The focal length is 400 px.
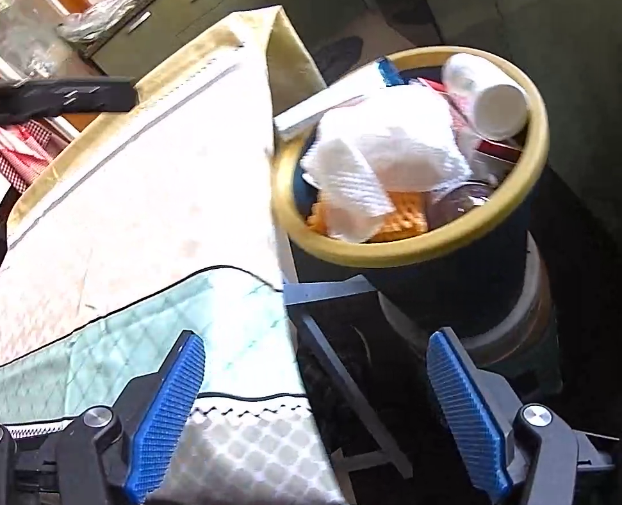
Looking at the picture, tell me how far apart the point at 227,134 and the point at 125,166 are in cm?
17.9

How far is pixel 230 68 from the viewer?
426mm

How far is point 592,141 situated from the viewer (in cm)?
55.7

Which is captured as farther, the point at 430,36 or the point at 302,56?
the point at 430,36

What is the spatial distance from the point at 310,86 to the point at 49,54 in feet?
4.99

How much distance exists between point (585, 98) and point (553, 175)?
371mm

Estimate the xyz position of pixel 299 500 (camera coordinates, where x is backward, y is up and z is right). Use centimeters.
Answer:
(-16.3, -12.0, -0.6)

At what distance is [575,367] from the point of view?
2.079 ft

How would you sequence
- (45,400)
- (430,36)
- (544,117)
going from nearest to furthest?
(544,117), (45,400), (430,36)

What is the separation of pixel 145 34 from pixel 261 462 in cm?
198.0

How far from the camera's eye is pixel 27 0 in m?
1.25

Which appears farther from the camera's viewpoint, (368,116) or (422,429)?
(422,429)

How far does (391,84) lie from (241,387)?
0.29 metres

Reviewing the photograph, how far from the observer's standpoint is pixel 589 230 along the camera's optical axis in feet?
2.40

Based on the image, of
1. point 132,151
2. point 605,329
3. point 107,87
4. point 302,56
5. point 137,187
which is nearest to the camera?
point 107,87

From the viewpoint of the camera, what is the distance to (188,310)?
9.29 inches

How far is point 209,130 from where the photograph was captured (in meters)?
0.35

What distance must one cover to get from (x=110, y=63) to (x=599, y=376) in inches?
87.96

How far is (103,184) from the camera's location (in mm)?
446

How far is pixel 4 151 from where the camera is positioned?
1.17 metres

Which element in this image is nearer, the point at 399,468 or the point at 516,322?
the point at 516,322

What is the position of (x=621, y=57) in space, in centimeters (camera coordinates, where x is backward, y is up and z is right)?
(-35.1, 25.3, 41.0)

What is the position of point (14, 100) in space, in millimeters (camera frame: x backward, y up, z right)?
(-124, 64, -127)
